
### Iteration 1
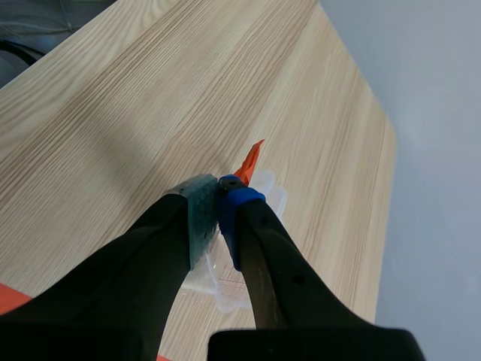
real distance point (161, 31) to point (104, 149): 153 mm

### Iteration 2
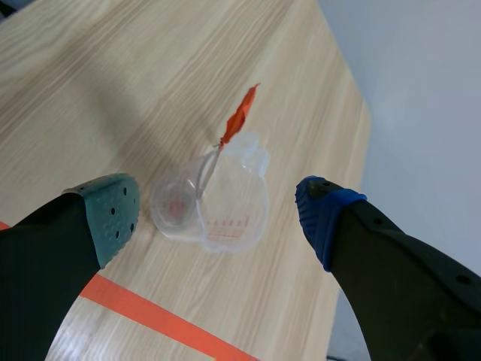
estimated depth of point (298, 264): 468 mm

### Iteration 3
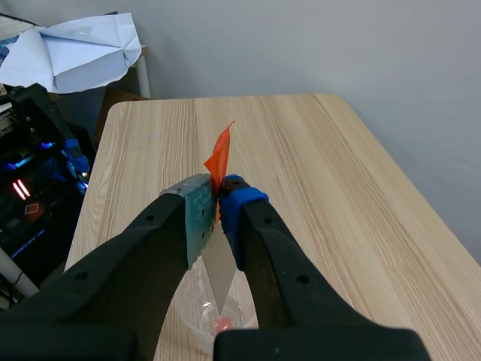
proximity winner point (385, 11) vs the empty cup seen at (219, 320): the empty cup seen at (219, 320)
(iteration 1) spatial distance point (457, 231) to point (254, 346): 829 mm
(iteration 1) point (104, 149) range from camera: 257 mm
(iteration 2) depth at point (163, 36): 324 mm
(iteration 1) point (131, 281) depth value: 69 mm
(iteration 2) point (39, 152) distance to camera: 225 mm
